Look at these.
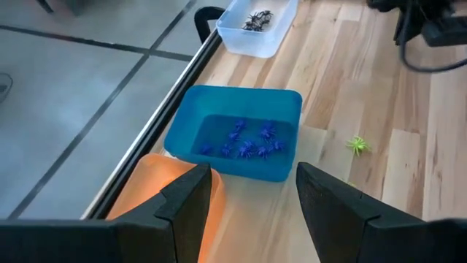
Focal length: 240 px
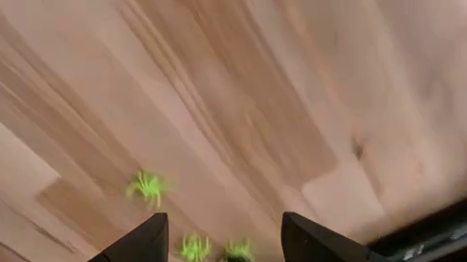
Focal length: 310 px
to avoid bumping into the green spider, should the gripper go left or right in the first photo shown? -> Left.
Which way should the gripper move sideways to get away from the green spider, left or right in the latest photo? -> Right.
